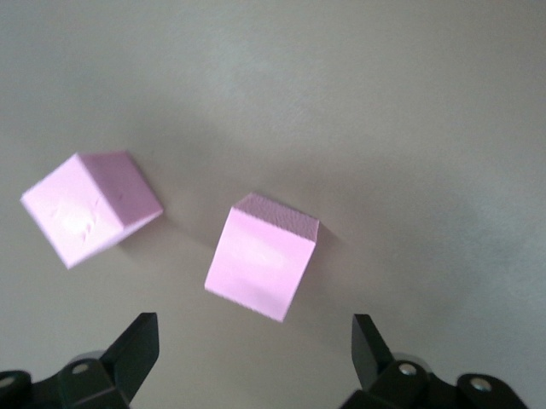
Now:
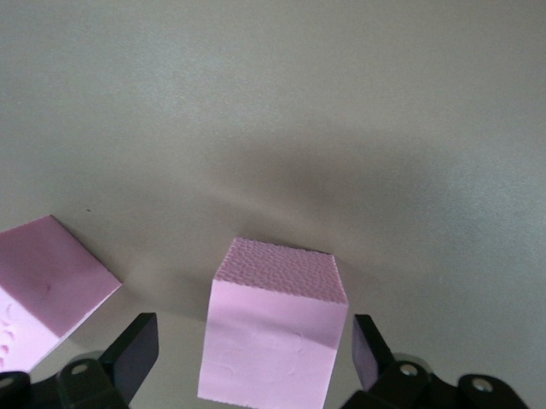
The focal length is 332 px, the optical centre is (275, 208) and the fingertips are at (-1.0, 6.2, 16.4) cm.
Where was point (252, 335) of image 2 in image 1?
[249, 251]
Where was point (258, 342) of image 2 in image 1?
[251, 256]
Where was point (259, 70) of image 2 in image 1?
[293, 76]
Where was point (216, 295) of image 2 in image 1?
[231, 218]
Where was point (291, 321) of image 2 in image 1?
[276, 247]
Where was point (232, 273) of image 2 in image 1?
[244, 208]
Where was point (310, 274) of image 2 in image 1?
[297, 223]
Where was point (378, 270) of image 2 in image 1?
[350, 238]
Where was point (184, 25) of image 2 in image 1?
[247, 35]
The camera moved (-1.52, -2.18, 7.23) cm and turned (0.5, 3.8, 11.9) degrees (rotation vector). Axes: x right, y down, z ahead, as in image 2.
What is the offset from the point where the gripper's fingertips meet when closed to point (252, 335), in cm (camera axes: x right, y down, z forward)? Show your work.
In image 1: (249, 251)
Lens distortion: small
With the camera's turn undone = (249, 251) rotated by (-0.5, -3.8, -11.9) degrees = (237, 261)
Parallax in y = 261 - 335 = -74 px
Pixels from centre = 261 - 208 = 53 px
Depth = (focal length × move down - pixels from centre × move ahead) / parallax = (332 × (-2.18) - 53 × 7.23) / (-74) = (-723.76 - 383.19) / (-74) = -1106.95 / (-74) = 15.0 cm
Right of the camera = (x - centre x) × depth / focal length = (252 - 275) × 15.0 / 332 = -1.0 cm
Down from the camera = (y - centre y) × depth / focal length = (335 - 208) × 15.0 / 332 = 5.7 cm
Offset = (right, down, depth) - fingertips = (-1.0, 5.7, 15.0) - (-1.0, 6.2, 16.4) = (0.0, -0.5, -1.4) cm
Between the fingers? yes
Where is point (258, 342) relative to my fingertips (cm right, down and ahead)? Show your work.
In image 1: (251, 256)
Lens distortion: small
With the camera's turn undone = (251, 256) rotated by (-0.5, -3.8, -11.9) degrees = (240, 265)
Parallax in y = 265 - 342 = -77 px
Pixels from centre = 265 - 208 = 57 px
Depth = (focal length × move down - pixels from centre × move ahead) / parallax = (332 × (-2.18) - 57 × 7.23) / (-77) = (-723.76 - 412.11) / (-77) = -1135.87 / (-77) = 14.8 cm
Right of the camera = (x - centre x) × depth / focal length = (258 - 275) × 14.8 / 332 = -0.8 cm
Down from the camera = (y - centre y) × depth / focal length = (342 - 208) × 14.8 / 332 = 6.0 cm
Offset = (right, down, depth) - fingertips = (-0.8, 6.0, 14.8) - (-1.0, 6.2, 16.4) = (0.2, -0.2, -1.6) cm
Between the fingers? yes
